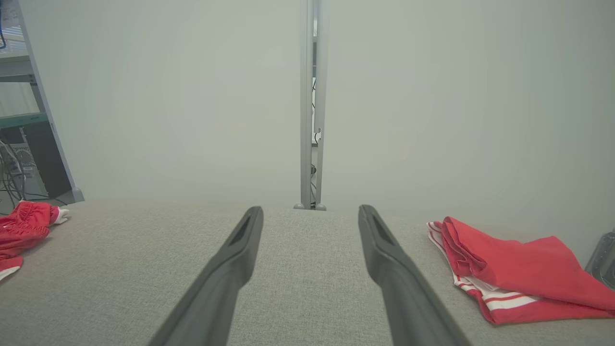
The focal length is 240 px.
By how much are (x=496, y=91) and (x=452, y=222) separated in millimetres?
502

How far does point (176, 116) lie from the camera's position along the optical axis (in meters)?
0.791

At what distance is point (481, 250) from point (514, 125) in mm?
549

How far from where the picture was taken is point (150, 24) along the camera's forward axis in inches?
27.42

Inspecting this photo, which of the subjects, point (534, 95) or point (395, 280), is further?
point (534, 95)

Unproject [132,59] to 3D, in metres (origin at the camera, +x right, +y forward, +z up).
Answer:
(-0.555, 0.742, 0.424)

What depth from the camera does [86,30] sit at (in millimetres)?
728

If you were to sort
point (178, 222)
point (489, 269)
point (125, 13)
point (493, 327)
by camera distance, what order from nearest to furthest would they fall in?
point (493, 327) → point (489, 269) → point (178, 222) → point (125, 13)

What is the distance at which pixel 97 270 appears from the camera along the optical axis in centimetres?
30.6

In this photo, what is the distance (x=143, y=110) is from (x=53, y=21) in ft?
1.348

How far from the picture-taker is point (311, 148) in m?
0.775

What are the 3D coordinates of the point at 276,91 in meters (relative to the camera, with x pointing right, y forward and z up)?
(-0.090, 0.715, 0.302)

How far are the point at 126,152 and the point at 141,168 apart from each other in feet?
0.266

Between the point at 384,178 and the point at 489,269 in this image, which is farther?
the point at 384,178

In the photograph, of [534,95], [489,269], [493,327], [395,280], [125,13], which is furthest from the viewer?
[125,13]

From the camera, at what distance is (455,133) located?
67.7 centimetres

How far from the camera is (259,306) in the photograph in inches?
10.20

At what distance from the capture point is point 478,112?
25.45 inches

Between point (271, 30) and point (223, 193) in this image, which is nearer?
point (271, 30)

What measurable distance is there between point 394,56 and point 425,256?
54.7cm

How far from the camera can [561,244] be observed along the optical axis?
1.103ft

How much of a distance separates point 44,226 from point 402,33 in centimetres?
87.5

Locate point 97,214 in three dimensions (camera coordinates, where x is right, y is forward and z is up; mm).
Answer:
(-424, 473, -46)
